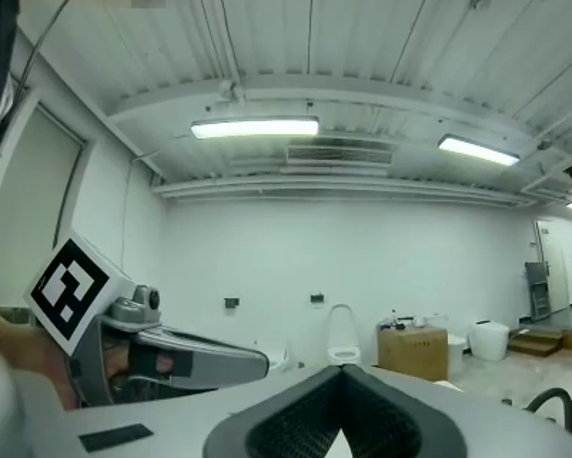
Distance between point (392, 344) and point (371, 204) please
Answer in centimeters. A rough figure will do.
Approx. 203 cm.

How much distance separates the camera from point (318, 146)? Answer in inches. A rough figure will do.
Approx. 97 in.

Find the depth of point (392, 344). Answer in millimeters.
Approx. 1959 mm.

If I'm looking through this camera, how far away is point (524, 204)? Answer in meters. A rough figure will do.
Approx. 2.51 m.

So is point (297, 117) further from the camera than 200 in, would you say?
Nope.

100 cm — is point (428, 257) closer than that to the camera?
Nope.

